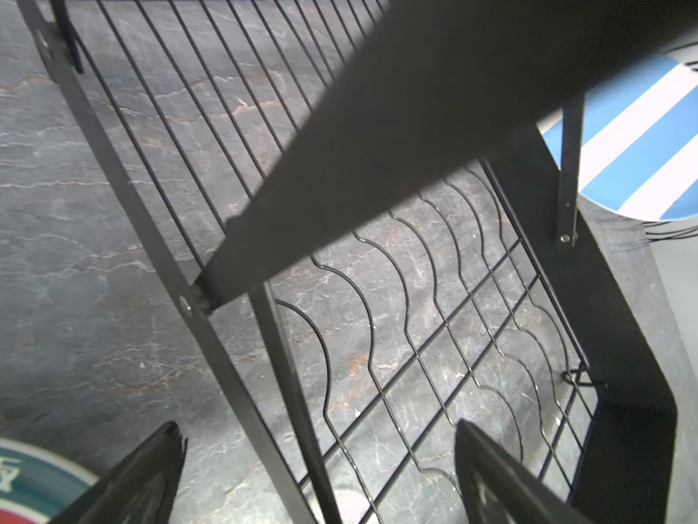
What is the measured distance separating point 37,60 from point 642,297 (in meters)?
0.709

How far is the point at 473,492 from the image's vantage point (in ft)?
0.287

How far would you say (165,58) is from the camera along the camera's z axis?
0.164 metres

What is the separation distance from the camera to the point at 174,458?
79mm

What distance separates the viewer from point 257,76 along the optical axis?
19.5cm

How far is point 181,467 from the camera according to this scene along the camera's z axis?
84mm

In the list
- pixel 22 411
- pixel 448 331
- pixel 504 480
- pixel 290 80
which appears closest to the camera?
pixel 504 480

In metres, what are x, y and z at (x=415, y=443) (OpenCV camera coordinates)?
(0.043, 0.113, 0.198)

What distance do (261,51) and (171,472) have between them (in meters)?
0.232

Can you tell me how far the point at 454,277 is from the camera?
0.820ft

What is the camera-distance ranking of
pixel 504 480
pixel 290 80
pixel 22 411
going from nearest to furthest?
pixel 504 480
pixel 22 411
pixel 290 80

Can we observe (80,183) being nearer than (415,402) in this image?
Yes

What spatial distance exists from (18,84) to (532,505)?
24.4cm

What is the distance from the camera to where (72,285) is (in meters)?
0.120

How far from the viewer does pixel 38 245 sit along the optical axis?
11.7 centimetres

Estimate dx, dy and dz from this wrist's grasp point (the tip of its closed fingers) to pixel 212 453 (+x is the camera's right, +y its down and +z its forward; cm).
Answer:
(-5.7, 3.6, 4.1)

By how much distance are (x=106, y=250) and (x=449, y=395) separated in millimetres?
232

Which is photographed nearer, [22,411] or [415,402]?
[22,411]

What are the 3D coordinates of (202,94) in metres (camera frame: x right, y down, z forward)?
(-0.090, -0.096, 0.171)

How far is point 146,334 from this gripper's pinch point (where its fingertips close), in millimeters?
98

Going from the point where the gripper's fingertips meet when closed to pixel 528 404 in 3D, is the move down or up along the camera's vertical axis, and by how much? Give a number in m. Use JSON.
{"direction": "down", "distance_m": 0.063}

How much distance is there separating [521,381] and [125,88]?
0.350 m

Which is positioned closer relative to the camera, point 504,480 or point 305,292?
point 504,480

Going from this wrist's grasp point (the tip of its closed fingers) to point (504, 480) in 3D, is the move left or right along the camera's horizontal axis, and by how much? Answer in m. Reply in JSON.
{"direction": "right", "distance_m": 0.047}

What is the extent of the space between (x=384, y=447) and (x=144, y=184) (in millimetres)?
201

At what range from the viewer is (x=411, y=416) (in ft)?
0.658

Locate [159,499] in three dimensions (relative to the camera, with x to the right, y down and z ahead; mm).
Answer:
(-51, 60, 73)
